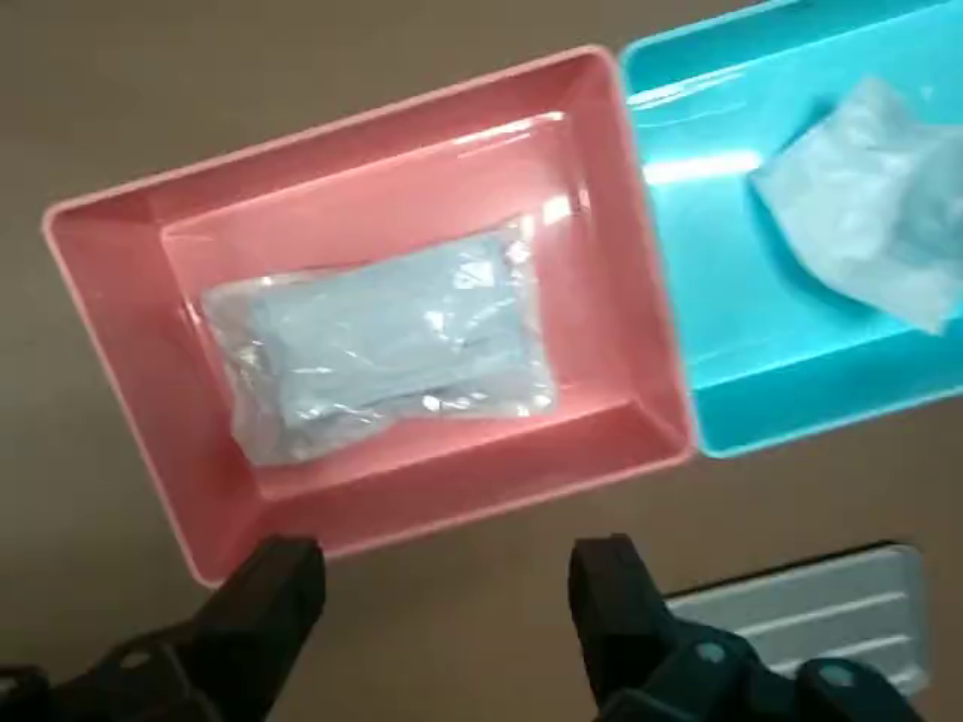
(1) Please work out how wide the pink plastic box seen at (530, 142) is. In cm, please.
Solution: I'd put it at 32.4 cm.
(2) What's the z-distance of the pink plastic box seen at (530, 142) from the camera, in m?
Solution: Its depth is about 0.402 m.
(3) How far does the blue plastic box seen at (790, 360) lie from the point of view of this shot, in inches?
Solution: Close to 17.3 in.
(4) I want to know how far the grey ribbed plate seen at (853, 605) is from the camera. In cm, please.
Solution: Estimated at 47.9 cm.
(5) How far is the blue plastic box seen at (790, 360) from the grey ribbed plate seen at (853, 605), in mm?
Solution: About 220 mm.
